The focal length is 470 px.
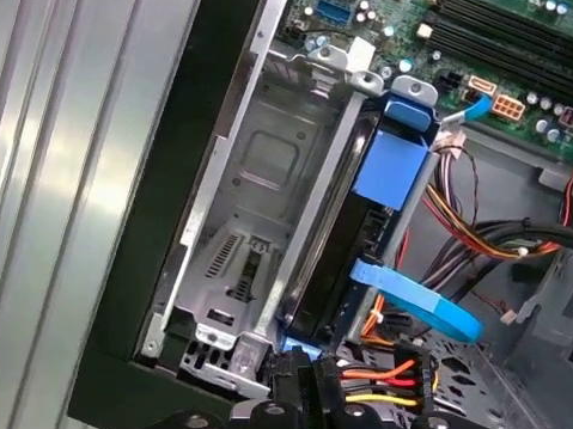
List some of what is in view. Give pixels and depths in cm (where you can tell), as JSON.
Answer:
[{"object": "thin blue cable", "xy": [420, 300]}, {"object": "disk", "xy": [360, 224], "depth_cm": 19.3}]

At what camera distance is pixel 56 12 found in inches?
12.86

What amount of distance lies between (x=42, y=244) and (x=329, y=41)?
0.27m

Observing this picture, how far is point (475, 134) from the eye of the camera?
325 millimetres

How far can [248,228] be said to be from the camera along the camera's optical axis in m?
0.35

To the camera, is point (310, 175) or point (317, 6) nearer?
point (317, 6)

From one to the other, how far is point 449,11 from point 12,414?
45.8cm

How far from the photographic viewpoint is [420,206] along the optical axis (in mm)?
338

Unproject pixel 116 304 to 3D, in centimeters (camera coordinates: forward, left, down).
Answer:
(18.2, 6.6, 3.5)

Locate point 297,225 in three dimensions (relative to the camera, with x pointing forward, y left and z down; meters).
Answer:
(0.195, -0.004, 0.004)

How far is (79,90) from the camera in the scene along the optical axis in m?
0.34

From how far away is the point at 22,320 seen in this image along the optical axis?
37.8 cm

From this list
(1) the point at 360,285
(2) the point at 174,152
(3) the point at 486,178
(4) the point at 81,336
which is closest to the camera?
(2) the point at 174,152

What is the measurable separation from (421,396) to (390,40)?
0.725ft

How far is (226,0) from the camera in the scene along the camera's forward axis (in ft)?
0.52

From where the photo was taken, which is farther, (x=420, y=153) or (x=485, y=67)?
(x=485, y=67)

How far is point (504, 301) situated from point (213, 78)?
0.29 meters

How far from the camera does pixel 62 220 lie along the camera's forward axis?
0.36 meters
